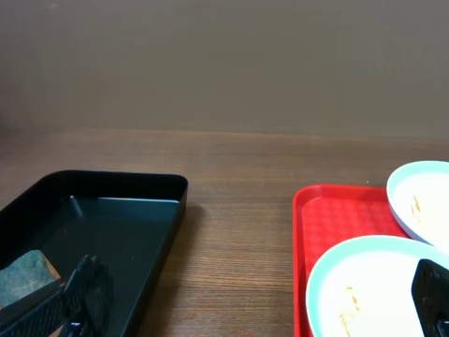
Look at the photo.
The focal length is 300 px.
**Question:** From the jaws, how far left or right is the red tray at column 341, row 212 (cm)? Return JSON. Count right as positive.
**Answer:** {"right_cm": 10.4}

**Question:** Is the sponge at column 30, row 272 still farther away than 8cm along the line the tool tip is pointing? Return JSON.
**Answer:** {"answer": true}

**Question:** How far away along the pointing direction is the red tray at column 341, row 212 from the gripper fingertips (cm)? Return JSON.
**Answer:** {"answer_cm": 26.2}

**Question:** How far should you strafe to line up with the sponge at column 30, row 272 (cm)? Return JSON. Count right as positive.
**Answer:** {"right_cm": -22.6}

